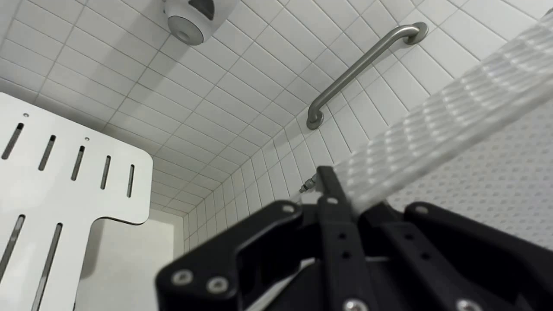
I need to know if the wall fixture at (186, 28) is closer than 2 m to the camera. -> yes
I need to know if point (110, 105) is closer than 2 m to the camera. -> yes
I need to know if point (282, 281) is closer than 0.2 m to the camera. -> yes
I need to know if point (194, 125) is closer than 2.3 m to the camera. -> yes
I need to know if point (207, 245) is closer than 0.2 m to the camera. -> yes
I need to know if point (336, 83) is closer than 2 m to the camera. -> yes
